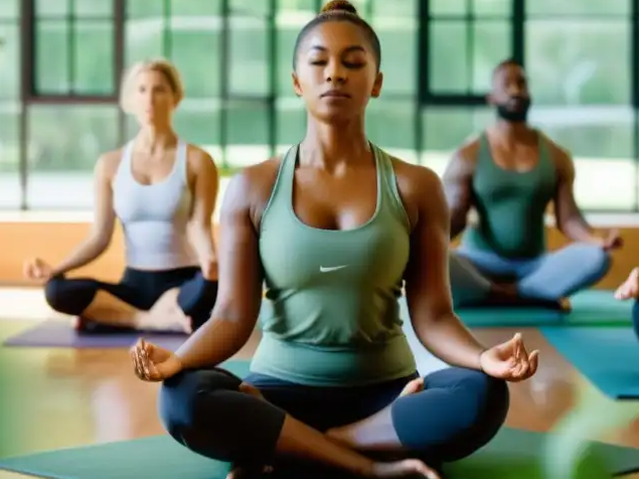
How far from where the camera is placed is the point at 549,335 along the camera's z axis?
5.54 m

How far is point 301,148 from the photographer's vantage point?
3040 mm

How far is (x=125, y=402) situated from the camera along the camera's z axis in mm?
4103

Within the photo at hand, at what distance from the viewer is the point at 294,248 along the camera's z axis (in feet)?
9.53

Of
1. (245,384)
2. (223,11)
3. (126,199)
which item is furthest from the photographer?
(223,11)

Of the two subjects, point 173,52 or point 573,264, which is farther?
point 173,52

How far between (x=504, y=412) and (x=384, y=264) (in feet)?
1.17

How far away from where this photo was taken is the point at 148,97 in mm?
5387

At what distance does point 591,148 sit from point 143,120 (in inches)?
130

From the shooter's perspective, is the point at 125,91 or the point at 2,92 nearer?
the point at 125,91

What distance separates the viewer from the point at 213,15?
7963 millimetres

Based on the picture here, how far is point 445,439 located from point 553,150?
3.47m

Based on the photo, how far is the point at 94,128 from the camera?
8082 mm

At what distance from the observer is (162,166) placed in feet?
18.0

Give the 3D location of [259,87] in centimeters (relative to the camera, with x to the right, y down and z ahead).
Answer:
(-32, -80, 800)

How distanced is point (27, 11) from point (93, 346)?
10.7ft

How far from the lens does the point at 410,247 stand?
9.76ft

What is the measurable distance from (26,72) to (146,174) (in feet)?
9.12

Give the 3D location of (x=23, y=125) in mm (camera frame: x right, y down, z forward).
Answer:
(-1566, -605, 8073)

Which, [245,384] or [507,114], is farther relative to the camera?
[507,114]

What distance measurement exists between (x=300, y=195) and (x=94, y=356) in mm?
2235

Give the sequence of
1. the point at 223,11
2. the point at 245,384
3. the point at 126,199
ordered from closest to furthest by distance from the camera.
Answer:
the point at 245,384, the point at 126,199, the point at 223,11

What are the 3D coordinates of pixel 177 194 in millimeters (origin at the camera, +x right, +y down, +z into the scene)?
(-504, -159, 5416)
